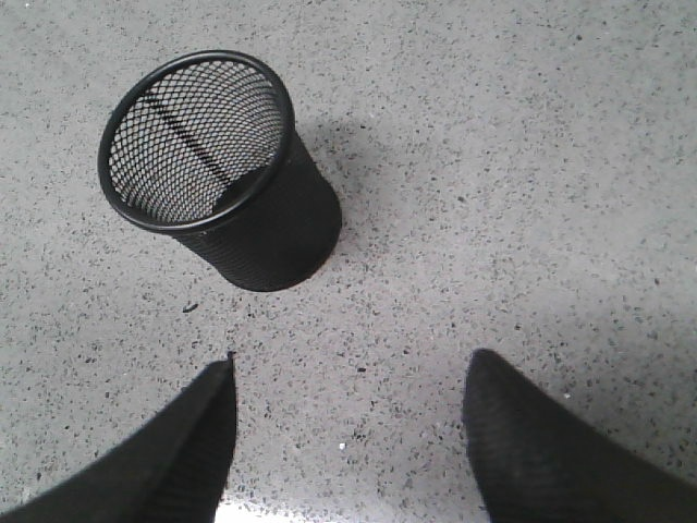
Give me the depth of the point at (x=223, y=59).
That's 9.5 inches.
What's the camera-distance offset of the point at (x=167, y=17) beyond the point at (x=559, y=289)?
The gap is 5.5 inches.
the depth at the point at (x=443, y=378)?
10.2 inches from the camera.
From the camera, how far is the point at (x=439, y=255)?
Depth: 11.1 inches.
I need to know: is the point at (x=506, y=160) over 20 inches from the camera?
No.
